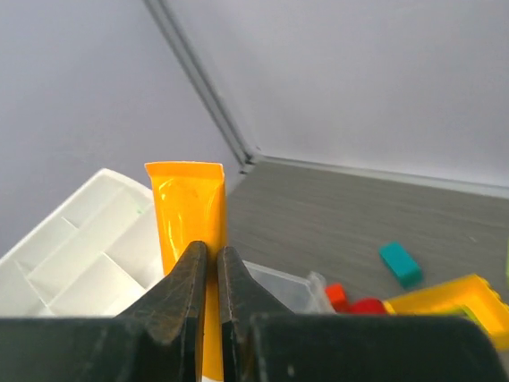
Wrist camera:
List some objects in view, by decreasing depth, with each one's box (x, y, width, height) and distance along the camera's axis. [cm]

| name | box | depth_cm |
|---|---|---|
| red block | [325, 284, 26, 29] | 45.5 |
| red block | [350, 298, 37, 17] | 43.8 |
| teal block | [379, 242, 43, 46] | 43.3 |
| lime green block | [442, 306, 45, 26] | 38.1 |

